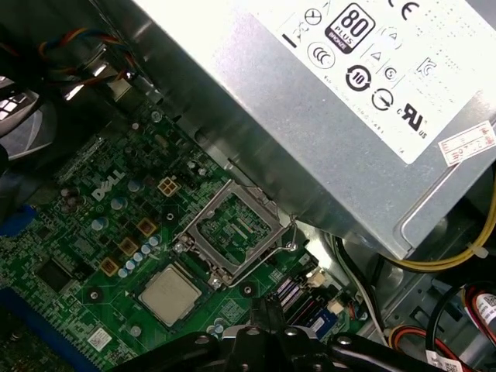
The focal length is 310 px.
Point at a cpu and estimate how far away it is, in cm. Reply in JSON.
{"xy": [169, 295], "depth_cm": 20.8}
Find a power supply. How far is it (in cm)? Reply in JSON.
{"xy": [326, 101], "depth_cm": 7.8}
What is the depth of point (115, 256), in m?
0.210
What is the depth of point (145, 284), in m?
0.210
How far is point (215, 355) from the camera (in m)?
0.102
